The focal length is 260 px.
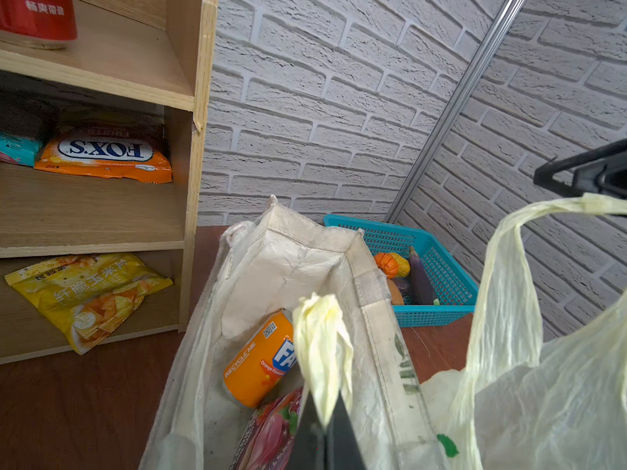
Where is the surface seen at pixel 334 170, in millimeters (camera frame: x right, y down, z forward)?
(61, -164, 741)

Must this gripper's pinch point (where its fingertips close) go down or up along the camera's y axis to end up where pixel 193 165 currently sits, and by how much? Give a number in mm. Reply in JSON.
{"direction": "up", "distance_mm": 117}

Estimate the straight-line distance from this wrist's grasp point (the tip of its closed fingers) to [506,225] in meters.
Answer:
0.151

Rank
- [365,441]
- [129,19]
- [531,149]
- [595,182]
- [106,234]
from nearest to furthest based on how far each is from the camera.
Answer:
1. [365,441]
2. [595,182]
3. [106,234]
4. [129,19]
5. [531,149]

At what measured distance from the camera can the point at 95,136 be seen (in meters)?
0.370

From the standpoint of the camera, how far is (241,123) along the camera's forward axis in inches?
21.76

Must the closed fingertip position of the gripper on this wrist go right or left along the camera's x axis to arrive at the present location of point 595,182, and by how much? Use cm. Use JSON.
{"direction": "right", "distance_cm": 19.9}

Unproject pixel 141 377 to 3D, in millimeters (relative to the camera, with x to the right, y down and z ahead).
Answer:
(-223, 175, 349)

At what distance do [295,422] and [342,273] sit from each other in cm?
14.0

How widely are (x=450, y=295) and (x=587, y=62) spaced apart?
54.8cm

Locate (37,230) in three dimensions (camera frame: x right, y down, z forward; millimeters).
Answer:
(-264, -4, 266)

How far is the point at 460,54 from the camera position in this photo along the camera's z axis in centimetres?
68.6

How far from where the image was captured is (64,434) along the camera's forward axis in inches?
11.32

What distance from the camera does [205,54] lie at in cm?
21.4

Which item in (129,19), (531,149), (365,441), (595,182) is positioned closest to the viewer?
(365,441)

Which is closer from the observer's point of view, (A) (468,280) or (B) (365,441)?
(B) (365,441)

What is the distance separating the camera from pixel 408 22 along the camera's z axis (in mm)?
573

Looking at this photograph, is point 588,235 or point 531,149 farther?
point 531,149

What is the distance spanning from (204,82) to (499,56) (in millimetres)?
803

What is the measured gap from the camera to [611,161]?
17.5 centimetres

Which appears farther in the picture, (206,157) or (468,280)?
(468,280)

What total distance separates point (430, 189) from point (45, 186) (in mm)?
884

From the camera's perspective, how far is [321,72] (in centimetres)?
55.9

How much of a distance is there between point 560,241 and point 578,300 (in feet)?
0.418

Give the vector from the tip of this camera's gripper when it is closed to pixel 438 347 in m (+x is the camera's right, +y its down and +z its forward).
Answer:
(0.275, 0.180, 0.473)

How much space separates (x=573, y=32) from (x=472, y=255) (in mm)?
516

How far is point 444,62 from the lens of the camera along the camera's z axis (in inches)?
26.78
